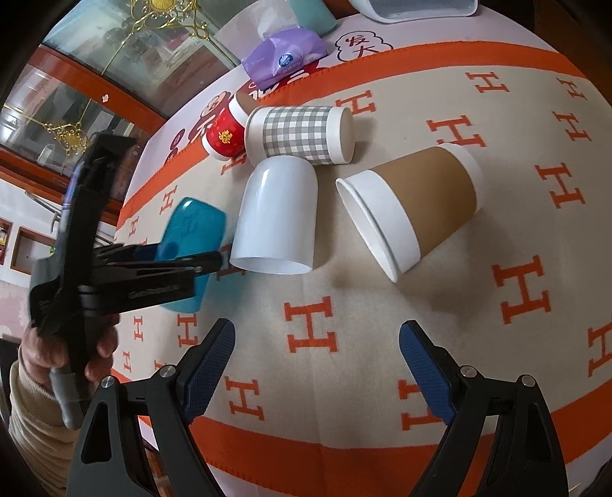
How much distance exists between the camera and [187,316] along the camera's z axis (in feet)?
0.86

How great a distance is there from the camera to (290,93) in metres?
0.28

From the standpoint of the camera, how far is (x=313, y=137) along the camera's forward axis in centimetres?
17.3

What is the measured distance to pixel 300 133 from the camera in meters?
0.17

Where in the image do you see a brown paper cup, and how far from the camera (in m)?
(413, 214), 0.115 m

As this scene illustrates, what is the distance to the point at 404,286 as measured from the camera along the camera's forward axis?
6.52 inches

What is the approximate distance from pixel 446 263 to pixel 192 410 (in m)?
0.18

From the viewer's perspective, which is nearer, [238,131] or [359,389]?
[359,389]

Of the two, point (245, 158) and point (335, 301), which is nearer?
point (335, 301)

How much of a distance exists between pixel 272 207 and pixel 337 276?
0.08 meters

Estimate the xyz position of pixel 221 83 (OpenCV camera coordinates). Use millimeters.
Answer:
(-246, -466, 438)

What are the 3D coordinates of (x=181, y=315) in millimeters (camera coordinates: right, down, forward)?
(-179, 70, 269)

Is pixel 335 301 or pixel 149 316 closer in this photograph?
pixel 335 301

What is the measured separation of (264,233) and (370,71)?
272 mm

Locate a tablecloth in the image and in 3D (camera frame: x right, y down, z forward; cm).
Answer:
(363, 314), at (3.7, 3.9, 17.4)

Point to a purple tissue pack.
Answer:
(285, 57)

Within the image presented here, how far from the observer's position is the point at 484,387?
60 millimetres

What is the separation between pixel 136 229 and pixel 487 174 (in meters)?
0.61

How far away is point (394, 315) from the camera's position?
0.16 metres

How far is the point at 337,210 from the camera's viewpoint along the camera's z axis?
0.20m
